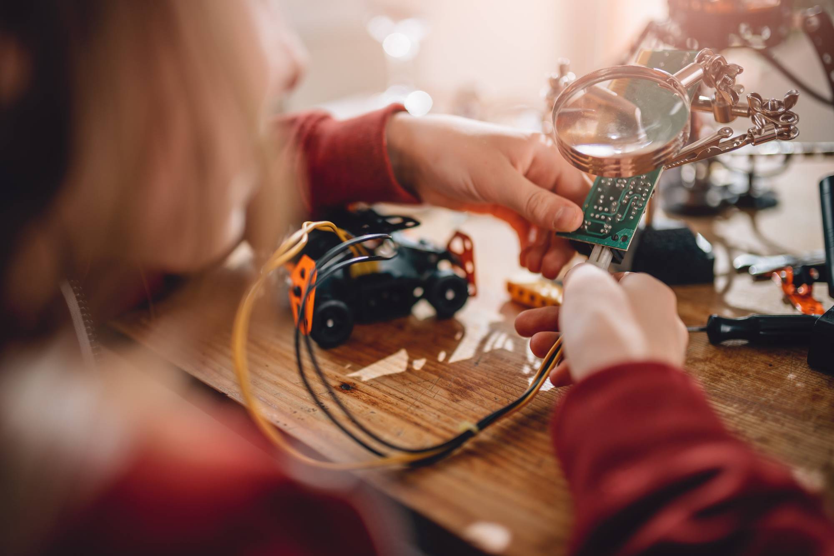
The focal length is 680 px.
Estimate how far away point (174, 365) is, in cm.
41.0
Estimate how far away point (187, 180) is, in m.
0.378
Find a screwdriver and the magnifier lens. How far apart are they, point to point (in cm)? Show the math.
Screwdriver: at (759, 328), depth ≈ 39.0 cm
Magnifier lens: at (621, 125), depth ≈ 33.8 cm
Gap in the image plane ≈ 14.1 cm
Depth gap = 39.0 - 33.8 = 5.2 cm
Total distance = sqrt(gap in the image plane^2 + depth gap^2) = sqrt(14.1^2 + 5.2^2) = 15.0 cm
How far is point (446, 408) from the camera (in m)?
0.356
